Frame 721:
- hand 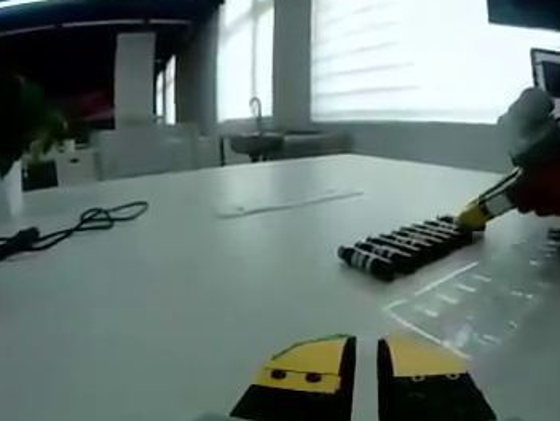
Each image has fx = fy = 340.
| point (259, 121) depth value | 3.540 meters |
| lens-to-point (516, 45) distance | 1.181 meters |
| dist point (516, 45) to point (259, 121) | 2.708 meters |
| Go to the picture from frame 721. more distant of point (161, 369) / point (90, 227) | point (90, 227) |
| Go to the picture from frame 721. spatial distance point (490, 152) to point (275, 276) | 1.539 meters |
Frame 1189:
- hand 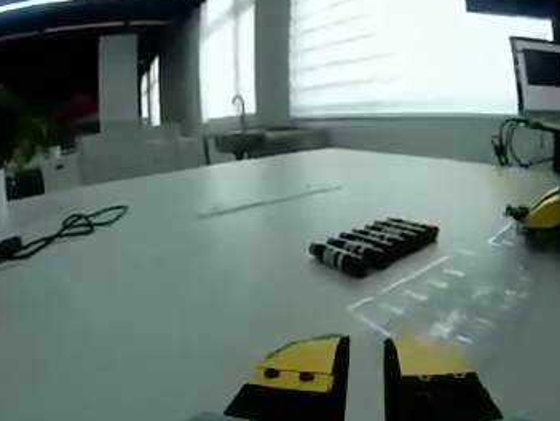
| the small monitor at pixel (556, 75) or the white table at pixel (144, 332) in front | the white table |
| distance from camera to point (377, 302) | 0.279 meters |
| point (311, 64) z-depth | 2.460 meters |
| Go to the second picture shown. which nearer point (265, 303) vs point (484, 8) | point (265, 303) |
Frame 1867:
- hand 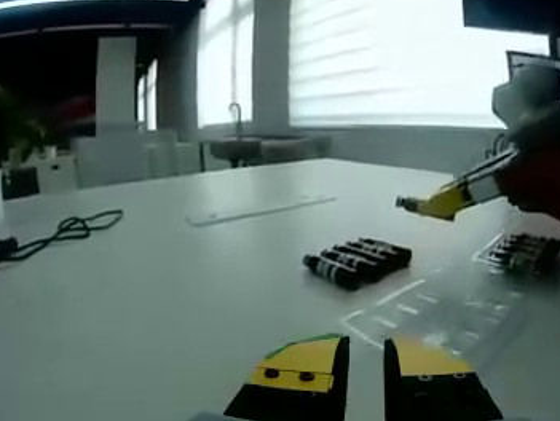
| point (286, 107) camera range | 2.431 meters |
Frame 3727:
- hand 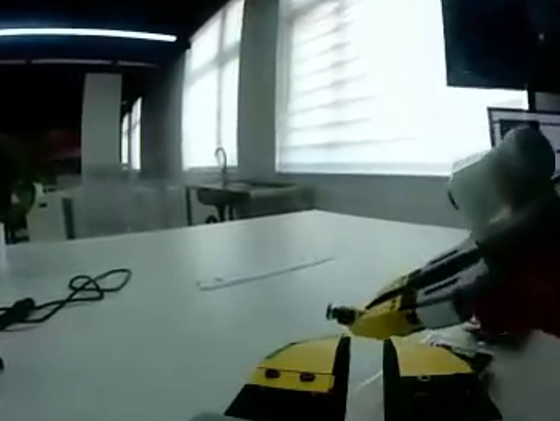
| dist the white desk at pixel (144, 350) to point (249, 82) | 2.920 meters |
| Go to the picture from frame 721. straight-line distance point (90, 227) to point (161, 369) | 0.595 meters |
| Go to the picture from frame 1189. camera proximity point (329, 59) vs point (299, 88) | point (329, 59) |
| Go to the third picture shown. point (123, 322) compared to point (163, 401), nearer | point (163, 401) |
